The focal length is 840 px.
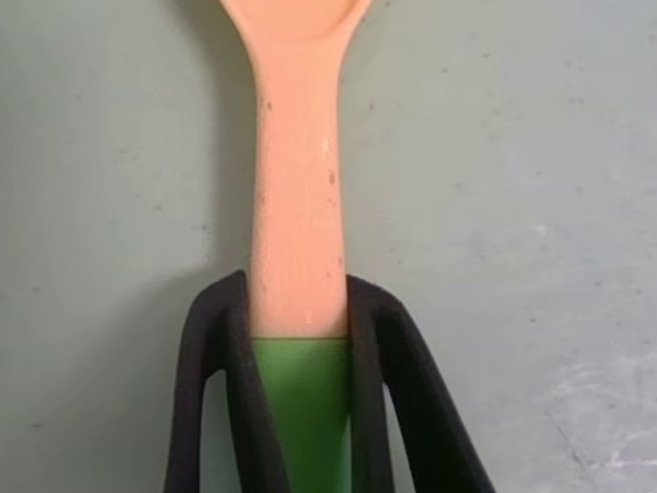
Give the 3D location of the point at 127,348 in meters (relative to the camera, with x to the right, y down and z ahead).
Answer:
(-0.029, 0.015, 0.118)

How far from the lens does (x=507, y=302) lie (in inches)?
4.87

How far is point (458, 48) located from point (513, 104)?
0.037 feet

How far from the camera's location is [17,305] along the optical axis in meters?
0.12

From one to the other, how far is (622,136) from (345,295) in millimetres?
47

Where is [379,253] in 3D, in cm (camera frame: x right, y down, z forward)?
(0.7, 0.1, 12.3)

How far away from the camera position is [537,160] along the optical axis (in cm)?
12.6

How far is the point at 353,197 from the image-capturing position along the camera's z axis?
12.3 cm

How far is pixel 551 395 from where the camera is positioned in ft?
0.40

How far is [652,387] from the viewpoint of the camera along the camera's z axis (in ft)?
0.41

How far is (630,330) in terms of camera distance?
0.12 m

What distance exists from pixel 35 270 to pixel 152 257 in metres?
0.02

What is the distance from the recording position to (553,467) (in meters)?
0.12

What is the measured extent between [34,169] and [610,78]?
0.08 metres
